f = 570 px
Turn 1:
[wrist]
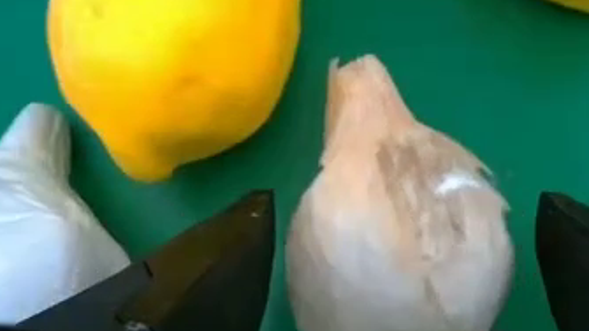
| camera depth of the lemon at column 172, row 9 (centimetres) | 10 |
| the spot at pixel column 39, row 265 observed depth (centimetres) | 9 |
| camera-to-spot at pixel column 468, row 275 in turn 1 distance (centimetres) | 9 |
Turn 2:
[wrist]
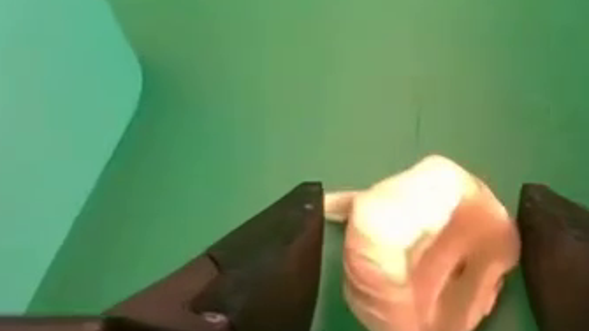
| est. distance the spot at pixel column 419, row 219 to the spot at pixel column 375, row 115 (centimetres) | 4 |
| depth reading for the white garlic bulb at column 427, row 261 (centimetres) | 9 |
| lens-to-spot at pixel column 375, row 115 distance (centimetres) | 13 |
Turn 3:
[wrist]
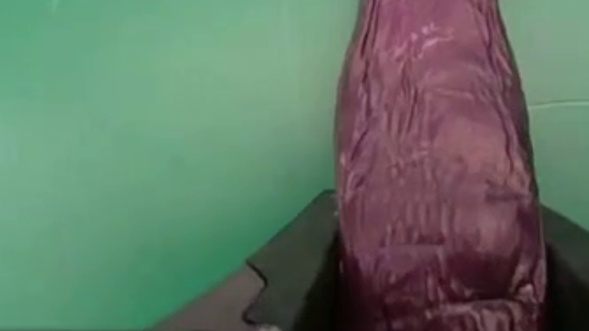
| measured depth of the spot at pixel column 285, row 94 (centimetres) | 12 |
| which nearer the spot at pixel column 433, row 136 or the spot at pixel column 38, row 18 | spot at pixel column 433, row 136 |
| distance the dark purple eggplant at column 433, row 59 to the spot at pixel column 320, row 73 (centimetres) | 4 |
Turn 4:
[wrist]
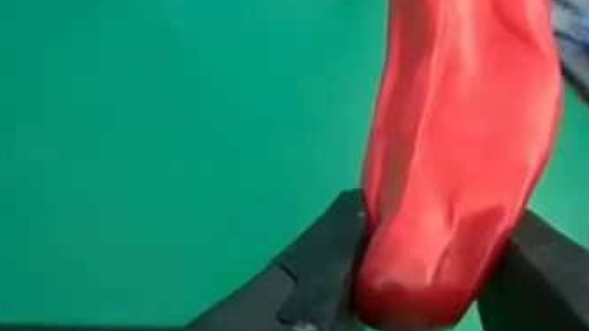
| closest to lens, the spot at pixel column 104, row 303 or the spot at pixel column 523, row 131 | spot at pixel column 523, row 131 |
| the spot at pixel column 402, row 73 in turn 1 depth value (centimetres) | 13 |
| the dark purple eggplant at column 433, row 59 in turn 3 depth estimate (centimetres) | 7 |
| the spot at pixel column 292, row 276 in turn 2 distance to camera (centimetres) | 9 |
